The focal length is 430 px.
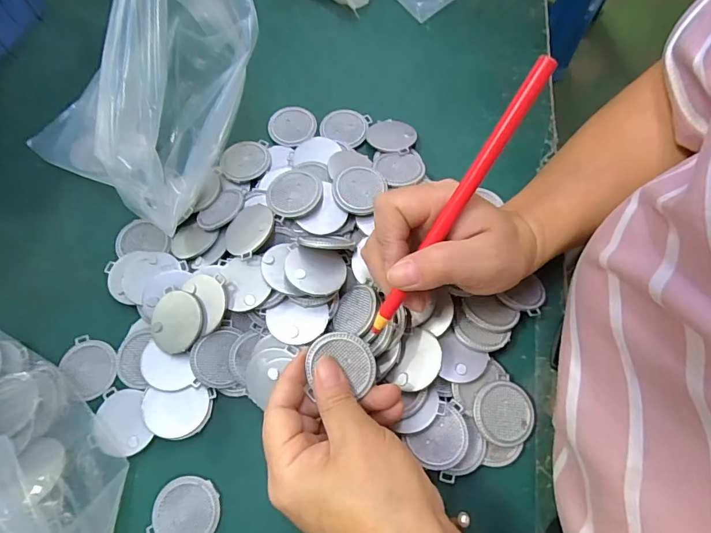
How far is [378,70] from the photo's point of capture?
38.5 centimetres

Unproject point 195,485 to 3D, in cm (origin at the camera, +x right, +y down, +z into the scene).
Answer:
(-10.0, 13.8, 26.8)

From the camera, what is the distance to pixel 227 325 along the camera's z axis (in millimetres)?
289

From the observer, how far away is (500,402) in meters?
0.28

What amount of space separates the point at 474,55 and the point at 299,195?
226mm

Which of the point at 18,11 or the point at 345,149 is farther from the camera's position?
the point at 18,11

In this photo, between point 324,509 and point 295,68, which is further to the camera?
point 295,68

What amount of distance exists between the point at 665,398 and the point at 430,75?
31.6 centimetres

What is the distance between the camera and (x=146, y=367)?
0.28m

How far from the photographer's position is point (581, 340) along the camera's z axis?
0.22 m

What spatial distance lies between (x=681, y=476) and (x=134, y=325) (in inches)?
12.43

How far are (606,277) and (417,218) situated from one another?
10.0 centimetres

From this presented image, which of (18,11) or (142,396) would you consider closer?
(142,396)

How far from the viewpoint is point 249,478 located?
279mm

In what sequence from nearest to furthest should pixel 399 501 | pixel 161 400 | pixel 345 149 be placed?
pixel 399 501
pixel 161 400
pixel 345 149

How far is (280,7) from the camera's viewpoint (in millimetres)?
427

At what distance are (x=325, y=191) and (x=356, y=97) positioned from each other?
0.366ft

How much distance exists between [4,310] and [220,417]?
0.600 ft

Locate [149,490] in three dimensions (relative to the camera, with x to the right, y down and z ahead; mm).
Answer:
(-130, 142, 270)

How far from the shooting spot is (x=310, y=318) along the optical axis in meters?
0.28

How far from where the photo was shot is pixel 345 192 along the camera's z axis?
1.017 feet

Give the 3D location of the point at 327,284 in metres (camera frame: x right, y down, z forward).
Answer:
(-0.018, 0.011, 0.276)

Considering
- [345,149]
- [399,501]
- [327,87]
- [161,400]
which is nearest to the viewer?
[399,501]
